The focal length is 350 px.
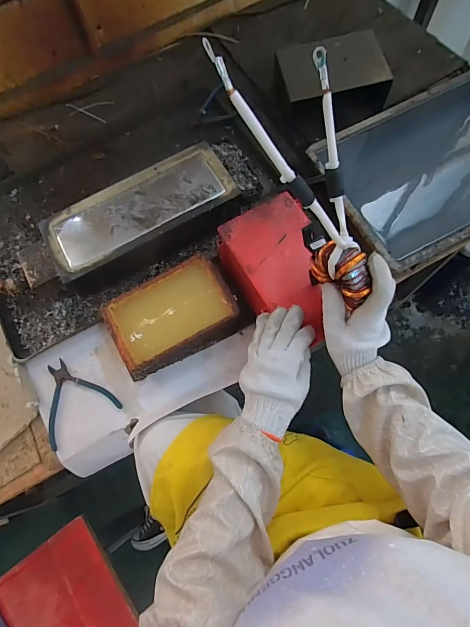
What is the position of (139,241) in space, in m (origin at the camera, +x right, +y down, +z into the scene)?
(-0.166, -0.123, 0.608)

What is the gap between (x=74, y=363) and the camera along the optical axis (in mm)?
619

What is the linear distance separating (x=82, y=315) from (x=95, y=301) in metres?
0.034

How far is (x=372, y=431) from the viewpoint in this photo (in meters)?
0.436

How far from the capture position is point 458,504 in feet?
1.112

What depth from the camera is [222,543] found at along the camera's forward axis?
0.362 m

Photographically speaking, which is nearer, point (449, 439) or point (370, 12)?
point (449, 439)

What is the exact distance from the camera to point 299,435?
549 mm

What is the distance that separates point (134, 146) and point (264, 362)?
605 mm

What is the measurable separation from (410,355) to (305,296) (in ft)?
3.507

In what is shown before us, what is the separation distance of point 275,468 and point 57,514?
3.914ft

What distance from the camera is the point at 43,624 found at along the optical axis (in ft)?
1.817

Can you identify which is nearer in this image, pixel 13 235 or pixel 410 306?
pixel 13 235

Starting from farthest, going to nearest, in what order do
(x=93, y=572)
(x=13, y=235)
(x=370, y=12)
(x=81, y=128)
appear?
1. (x=370, y=12)
2. (x=81, y=128)
3. (x=13, y=235)
4. (x=93, y=572)

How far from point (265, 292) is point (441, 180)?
0.818 meters

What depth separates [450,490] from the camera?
36.2 centimetres

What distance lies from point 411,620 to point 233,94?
0.393 m

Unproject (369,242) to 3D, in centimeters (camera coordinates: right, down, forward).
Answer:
(22.8, -12.0, 60.2)

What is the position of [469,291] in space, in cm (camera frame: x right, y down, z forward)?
(95.7, -8.7, 144.8)

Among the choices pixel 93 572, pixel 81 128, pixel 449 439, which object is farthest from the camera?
pixel 81 128

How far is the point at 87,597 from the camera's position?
0.561 meters

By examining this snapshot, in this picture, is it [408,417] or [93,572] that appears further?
[93,572]

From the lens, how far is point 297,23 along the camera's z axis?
908 millimetres
